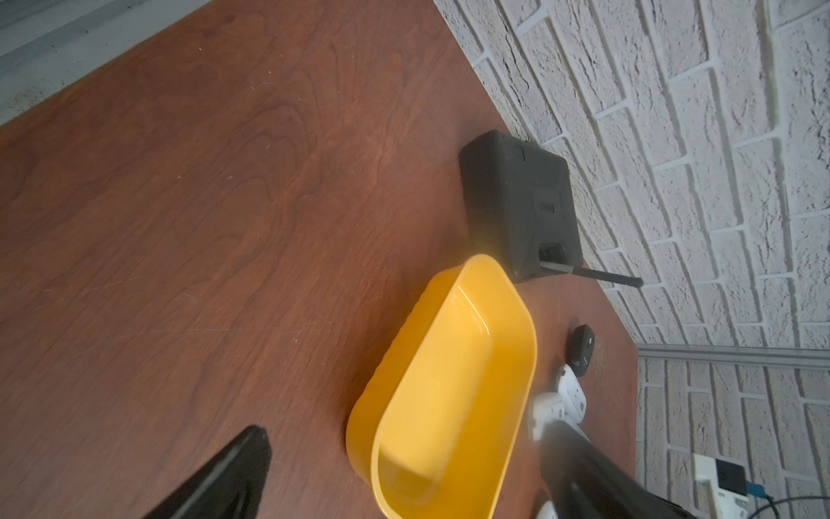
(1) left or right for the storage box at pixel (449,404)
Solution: Right
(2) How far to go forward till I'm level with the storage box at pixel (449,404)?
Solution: 175 millimeters
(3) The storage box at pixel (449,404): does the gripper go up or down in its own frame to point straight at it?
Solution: Down
